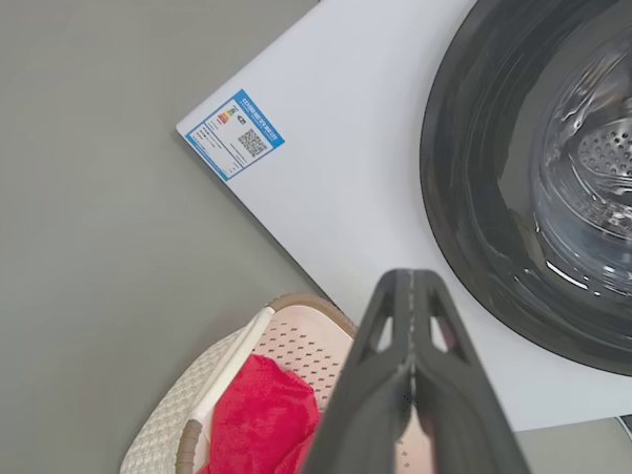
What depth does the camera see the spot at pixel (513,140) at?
48.5 cm
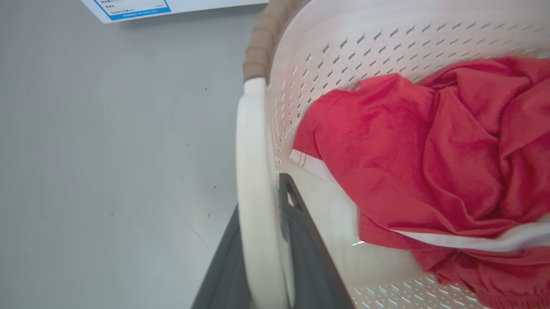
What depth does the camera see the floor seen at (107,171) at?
22.9 cm
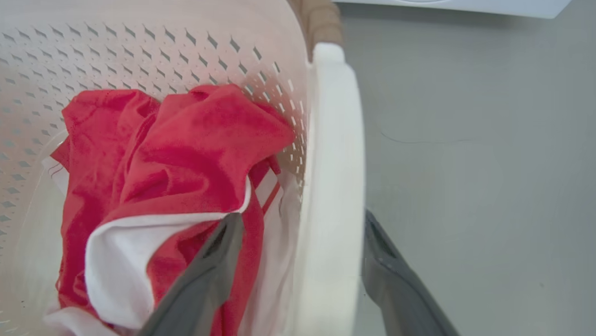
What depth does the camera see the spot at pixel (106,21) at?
16.8 cm
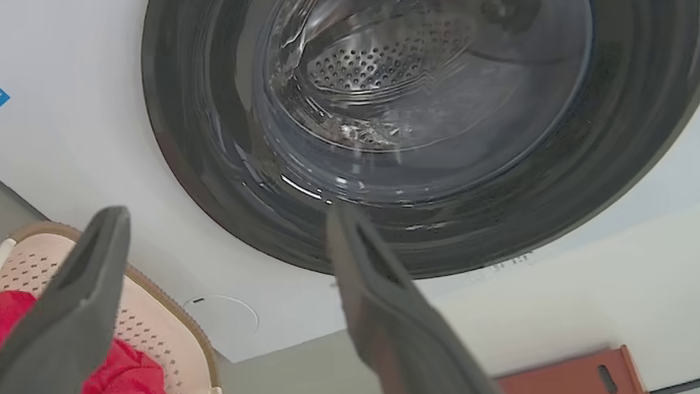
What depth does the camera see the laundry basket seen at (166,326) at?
55.1 cm
